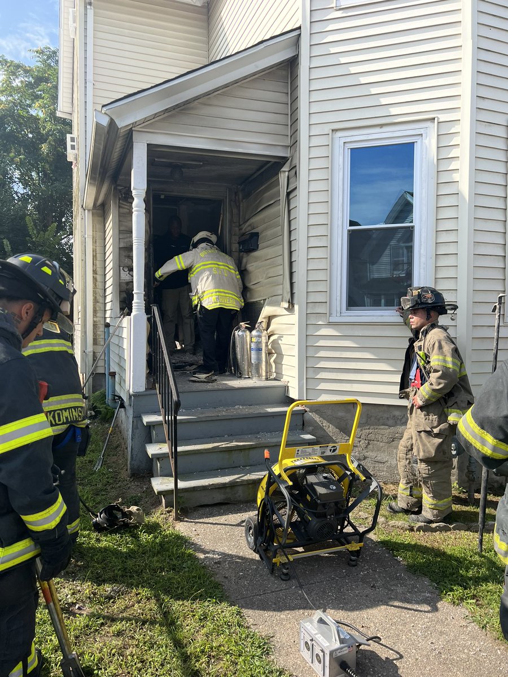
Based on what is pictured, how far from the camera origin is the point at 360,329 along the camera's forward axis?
543cm

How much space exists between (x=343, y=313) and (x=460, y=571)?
9.62 feet

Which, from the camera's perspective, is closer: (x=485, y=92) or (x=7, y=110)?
(x=485, y=92)

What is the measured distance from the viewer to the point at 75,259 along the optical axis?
11.5 metres

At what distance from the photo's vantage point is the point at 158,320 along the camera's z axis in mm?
5414

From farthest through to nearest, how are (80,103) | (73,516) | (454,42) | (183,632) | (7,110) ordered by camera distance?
1. (7,110)
2. (80,103)
3. (454,42)
4. (73,516)
5. (183,632)

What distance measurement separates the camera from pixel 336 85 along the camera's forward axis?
18.1 feet

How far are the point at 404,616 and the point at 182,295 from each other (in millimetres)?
7036

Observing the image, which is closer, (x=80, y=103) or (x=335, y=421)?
(x=335, y=421)

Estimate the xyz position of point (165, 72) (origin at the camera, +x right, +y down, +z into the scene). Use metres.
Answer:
(-1.81, -5.43, 9.58)

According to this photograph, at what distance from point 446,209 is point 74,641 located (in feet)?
16.8

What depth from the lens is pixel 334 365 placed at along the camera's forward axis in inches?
219

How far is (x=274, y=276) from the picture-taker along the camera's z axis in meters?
6.48

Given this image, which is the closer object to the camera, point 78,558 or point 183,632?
point 183,632

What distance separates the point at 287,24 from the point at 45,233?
16.4 m

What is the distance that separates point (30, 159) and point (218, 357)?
22.5 m

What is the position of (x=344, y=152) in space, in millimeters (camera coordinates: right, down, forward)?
(1057, -2191, 5516)

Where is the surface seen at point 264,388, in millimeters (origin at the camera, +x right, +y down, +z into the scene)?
(131, 633, 5887)

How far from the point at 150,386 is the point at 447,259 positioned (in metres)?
3.80

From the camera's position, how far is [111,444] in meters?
6.88

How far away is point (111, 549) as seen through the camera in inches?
151

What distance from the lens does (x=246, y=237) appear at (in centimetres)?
752

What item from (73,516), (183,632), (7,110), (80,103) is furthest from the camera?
(7,110)
